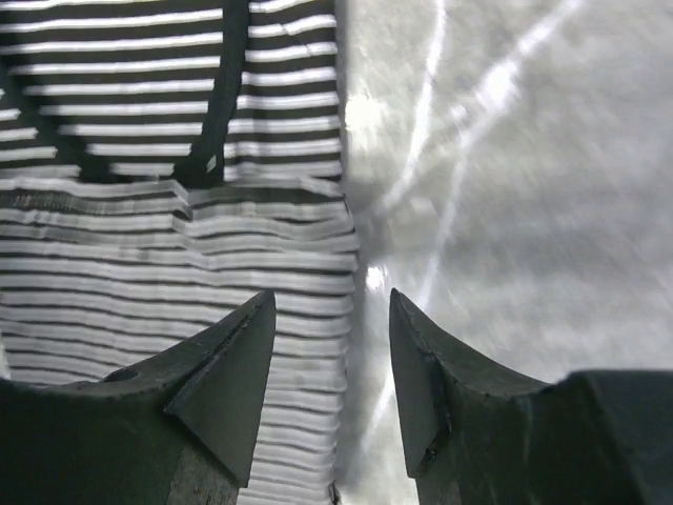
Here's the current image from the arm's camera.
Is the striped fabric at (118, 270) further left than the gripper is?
yes
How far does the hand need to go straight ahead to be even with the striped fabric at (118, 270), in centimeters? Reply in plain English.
The gripper's remaining advance to be level with the striped fabric at (118, 270) is 4.6 cm.
